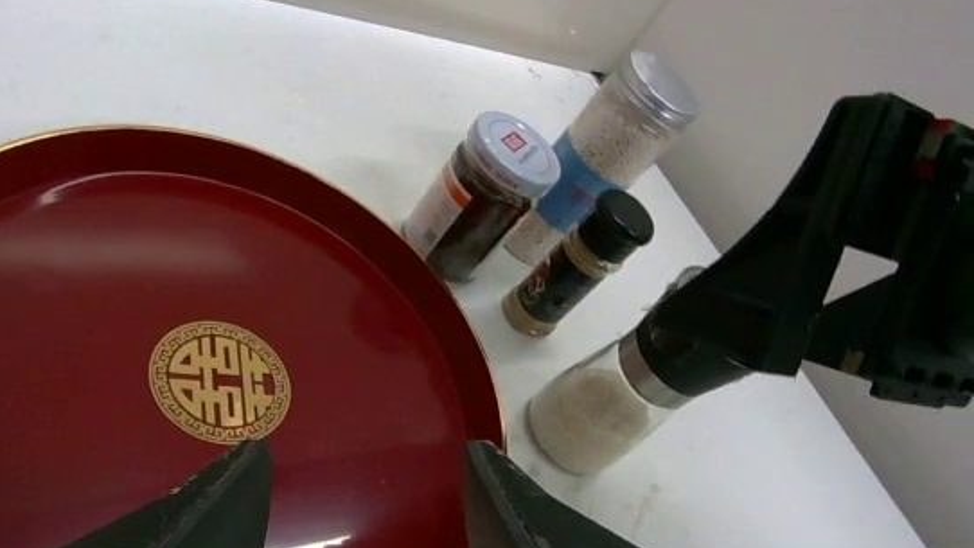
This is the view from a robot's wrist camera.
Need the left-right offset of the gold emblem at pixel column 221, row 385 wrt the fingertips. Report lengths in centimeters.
Left 7.5 cm.
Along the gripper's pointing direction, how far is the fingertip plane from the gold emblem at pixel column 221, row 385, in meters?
0.133 m.
